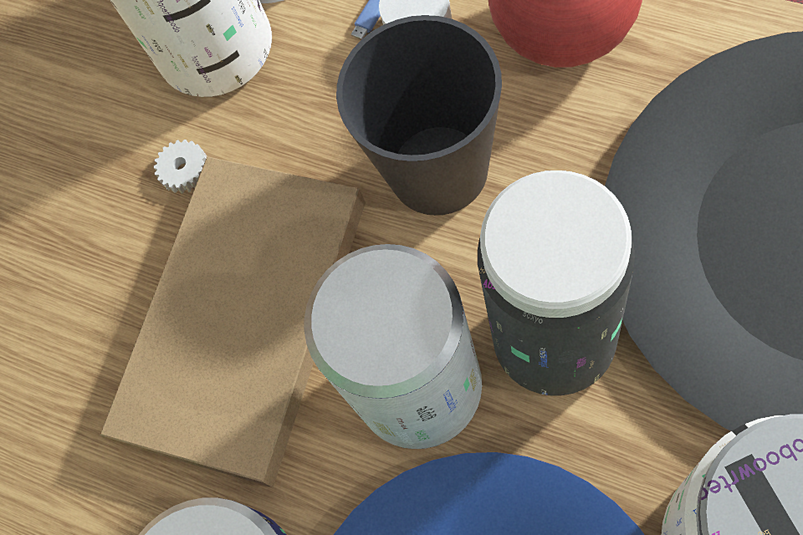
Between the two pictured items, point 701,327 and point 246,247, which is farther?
point 246,247

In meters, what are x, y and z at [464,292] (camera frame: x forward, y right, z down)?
(0.528, 0.034, 0.014)

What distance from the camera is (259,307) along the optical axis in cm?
51.9

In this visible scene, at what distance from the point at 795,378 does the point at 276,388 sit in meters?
0.257

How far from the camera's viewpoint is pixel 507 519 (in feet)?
1.561

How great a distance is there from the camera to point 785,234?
1.672ft

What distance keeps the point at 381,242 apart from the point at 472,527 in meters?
0.162

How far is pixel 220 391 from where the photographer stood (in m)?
0.506

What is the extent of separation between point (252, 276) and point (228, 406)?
7.1 centimetres

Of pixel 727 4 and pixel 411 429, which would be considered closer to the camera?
pixel 411 429

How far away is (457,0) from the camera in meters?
0.593

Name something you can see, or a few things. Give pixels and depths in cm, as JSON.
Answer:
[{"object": "cup", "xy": [424, 109], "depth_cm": 54.5}, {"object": "gear", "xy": [176, 160], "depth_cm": 57.4}]

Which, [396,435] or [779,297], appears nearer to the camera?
[396,435]

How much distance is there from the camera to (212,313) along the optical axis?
0.522 m

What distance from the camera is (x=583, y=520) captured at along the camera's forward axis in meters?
0.466

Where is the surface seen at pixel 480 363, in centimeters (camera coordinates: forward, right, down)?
(51.3, 4.1, 5.0)

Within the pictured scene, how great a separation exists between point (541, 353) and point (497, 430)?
89 millimetres

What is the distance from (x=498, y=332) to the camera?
43.7 cm
